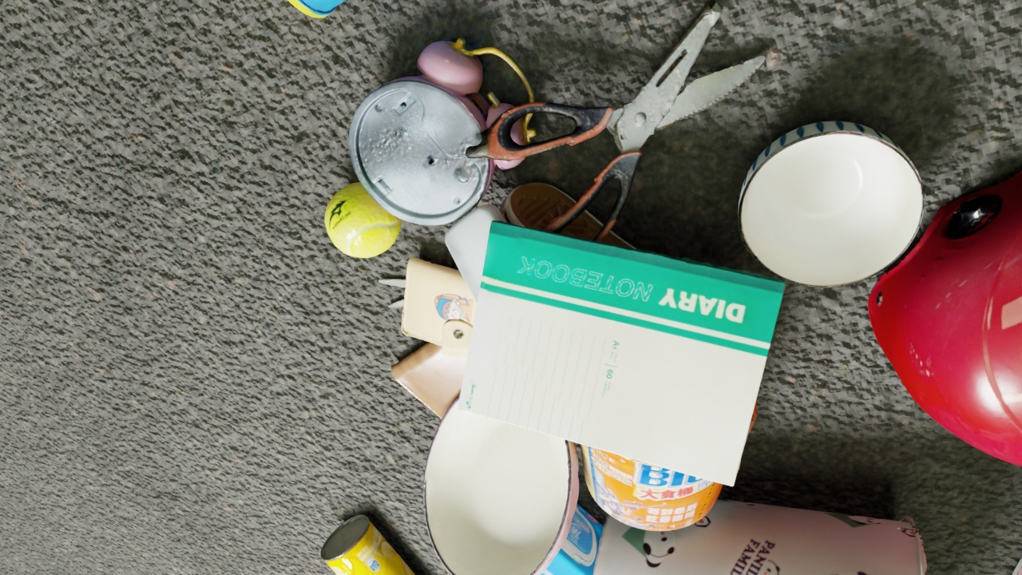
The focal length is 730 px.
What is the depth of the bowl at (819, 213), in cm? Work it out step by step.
Edges: (738, 203), (923, 203)
Real size ≈ 13.1 cm
Size in pixels = 923 - 738 = 185 px
Depth = focal length * real size / size in pixels = 730 * 13.1 / 185 = 51.7 cm
